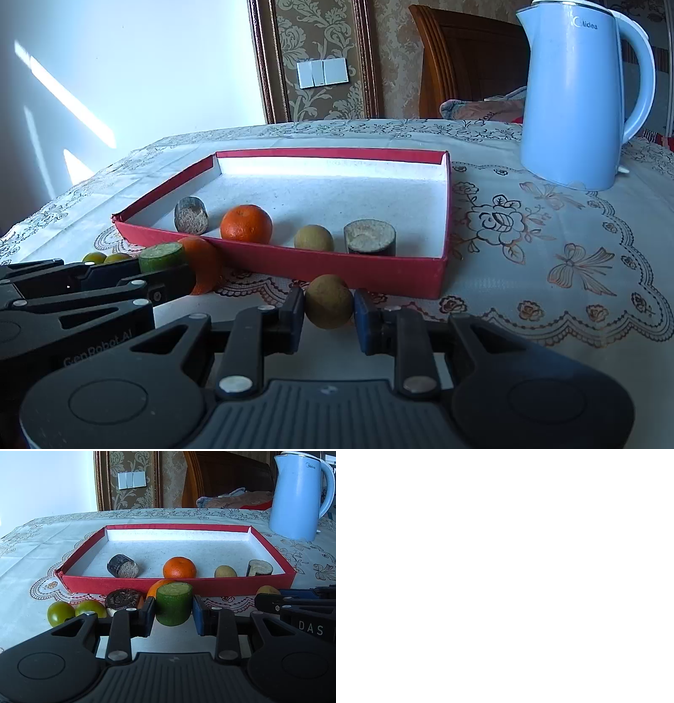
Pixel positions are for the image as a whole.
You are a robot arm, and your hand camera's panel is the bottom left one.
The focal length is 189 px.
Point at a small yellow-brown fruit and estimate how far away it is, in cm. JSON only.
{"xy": [225, 571], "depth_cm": 23.7}
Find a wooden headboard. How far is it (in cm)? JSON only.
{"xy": [226, 473], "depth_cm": 144.8}
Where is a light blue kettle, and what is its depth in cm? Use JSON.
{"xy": [301, 496], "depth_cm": 37.9}
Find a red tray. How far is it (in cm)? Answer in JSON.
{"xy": [214, 587], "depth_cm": 21.8}
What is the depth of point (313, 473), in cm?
34.3
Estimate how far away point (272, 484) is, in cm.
228.7
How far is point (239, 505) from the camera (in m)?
1.131
